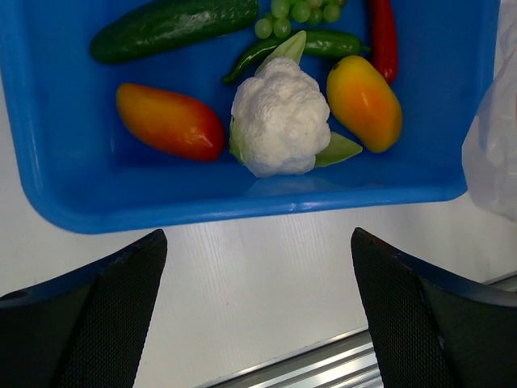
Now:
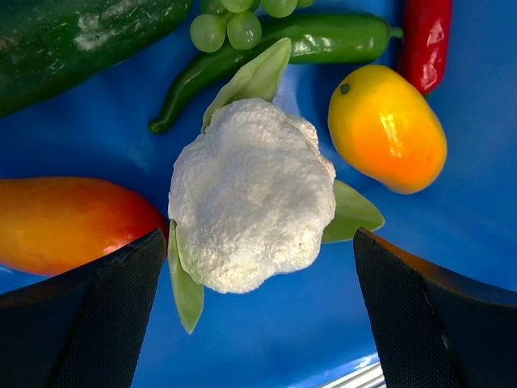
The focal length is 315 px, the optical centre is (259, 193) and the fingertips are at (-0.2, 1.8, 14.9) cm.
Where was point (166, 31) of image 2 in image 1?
[243, 23]
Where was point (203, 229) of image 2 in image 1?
[251, 115]
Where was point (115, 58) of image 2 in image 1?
[217, 31]
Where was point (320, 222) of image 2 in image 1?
[318, 118]
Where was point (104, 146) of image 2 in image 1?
[195, 87]
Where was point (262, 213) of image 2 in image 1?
[285, 104]
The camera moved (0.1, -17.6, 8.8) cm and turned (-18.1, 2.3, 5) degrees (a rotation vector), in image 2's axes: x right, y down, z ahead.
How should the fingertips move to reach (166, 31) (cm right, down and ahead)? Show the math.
In image 1: (243, 23)
Lens distortion: small
With the camera's turn undone = (243, 23) rotated by (18.1, -2.3, -5) degrees = (200, -136)
Shift in y = -136 - 31 = -167 px
Pixels from centre = -136 - 193 = -329 px
Depth = (focal length × move down - pixels from centre × move ahead) / shift = (315 × (-17.6) - (-329) × 8.8) / (-167) = (-5544 - (-2895.2)) / (-167) = -2648.8 / (-167) = 15.9 cm
Right of the camera = (x - centre x) × depth / focal length = (166 - 259) × 15.9 / 315 = -4.7 cm
Down from the camera = (y - centre y) × depth / focal length = (31 - 193) × 15.9 / 315 = -8.2 cm
From the fingertips = (right, down, depth) - fingertips = (-4.7, -8.2, 15.9) - (-0.2, 1.8, 14.9) = (-4.5, -10.0, 1.0) cm
Between the fingers? no
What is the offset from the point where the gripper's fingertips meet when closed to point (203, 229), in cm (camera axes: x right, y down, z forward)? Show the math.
In image 1: (251, 115)
Lens distortion: small
With the camera's turn undone = (251, 115) rotated by (18.1, -2.3, -5) degrees = (224, -2)
Shift in y = -2 - 229 = -231 px
Pixels from centre = -2 - 193 = -195 px
Depth = (focal length × move down - pixels from centre × move ahead) / shift = (315 × (-17.6) - (-195) × 8.8) / (-231) = (-5544 - (-1716)) / (-231) = -3828 / (-231) = 16.6 cm
Right of the camera = (x - centre x) × depth / focal length = (203 - 259) × 16.6 / 315 = -3.0 cm
Down from the camera = (y - centre y) × depth / focal length = (229 - 193) × 16.6 / 315 = 1.9 cm
From the fingertips = (right, down, depth) - fingertips = (-3.0, 1.9, 16.6) - (-0.2, 1.8, 14.9) = (-2.8, 0.1, 1.7) cm
Between the fingers? maybe
